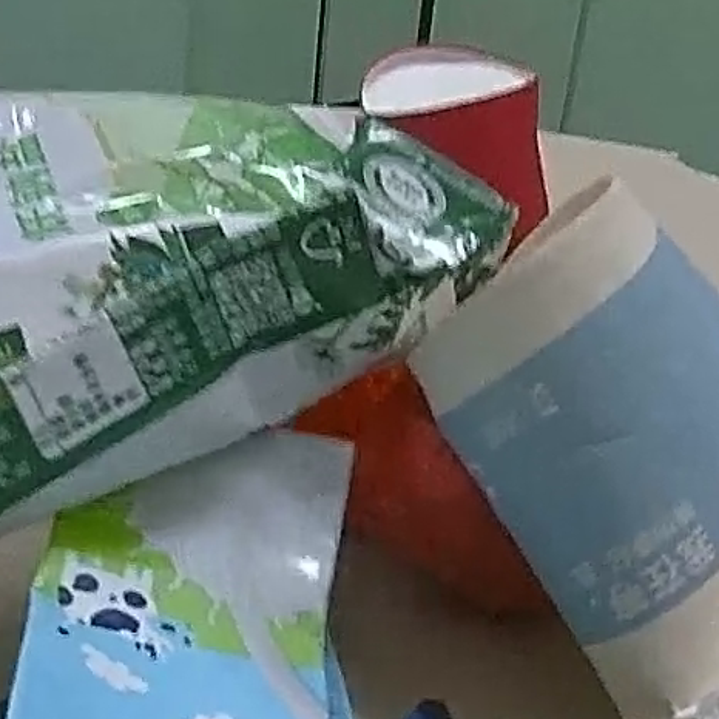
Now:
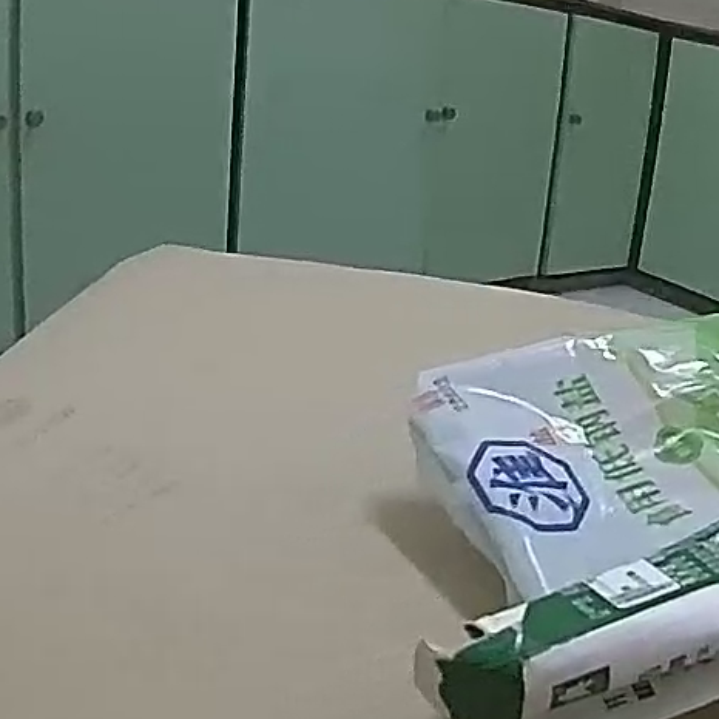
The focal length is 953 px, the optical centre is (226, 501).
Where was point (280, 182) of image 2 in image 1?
[25, 32]
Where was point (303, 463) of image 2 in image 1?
out of view
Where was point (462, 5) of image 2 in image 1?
out of view
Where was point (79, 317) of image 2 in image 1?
out of view
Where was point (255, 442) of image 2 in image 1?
out of view
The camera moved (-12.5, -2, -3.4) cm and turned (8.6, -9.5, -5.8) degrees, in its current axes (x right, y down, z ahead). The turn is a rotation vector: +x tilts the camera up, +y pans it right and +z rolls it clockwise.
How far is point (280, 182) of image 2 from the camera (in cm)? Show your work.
In image 1: (25, 32)
Lens distortion: too large to triangulate
Depth ≈ 177.3 cm
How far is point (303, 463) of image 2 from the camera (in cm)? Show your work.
In image 1: out of view, so can't triangulate
Depth ≈ 34.8 cm
